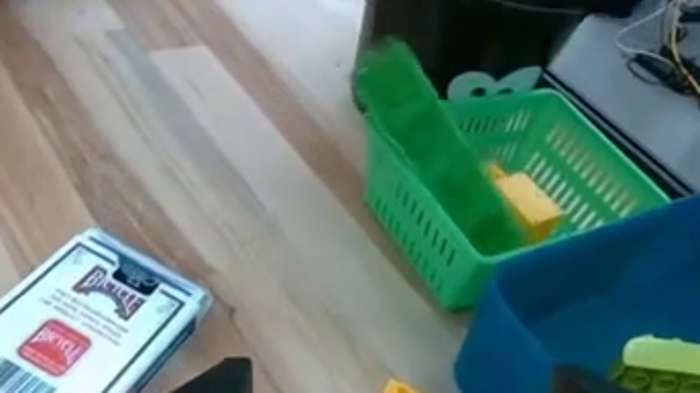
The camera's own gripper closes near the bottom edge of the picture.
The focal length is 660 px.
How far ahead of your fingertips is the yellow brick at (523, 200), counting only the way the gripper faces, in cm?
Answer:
27.3
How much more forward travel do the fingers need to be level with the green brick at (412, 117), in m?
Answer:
0.253
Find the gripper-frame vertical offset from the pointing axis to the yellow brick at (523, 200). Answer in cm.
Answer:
3.8 down
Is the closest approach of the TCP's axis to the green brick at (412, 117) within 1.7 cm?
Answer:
No.
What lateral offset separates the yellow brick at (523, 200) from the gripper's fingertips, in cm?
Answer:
9.4 right
